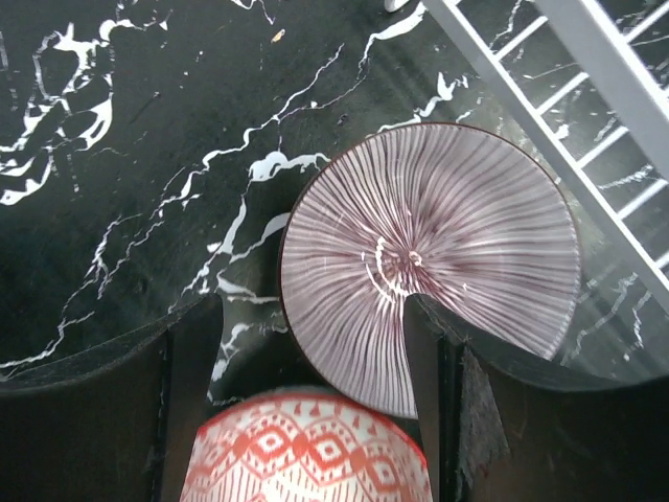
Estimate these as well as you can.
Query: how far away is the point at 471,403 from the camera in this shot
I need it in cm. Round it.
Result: around 9 cm
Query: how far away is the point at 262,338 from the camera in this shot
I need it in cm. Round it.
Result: around 22 cm
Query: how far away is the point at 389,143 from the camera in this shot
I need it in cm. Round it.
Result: around 15 cm
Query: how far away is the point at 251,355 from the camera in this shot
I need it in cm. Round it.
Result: around 22 cm
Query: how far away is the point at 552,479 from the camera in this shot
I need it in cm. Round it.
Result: around 6 cm
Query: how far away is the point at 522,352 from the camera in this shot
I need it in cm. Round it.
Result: around 9 cm
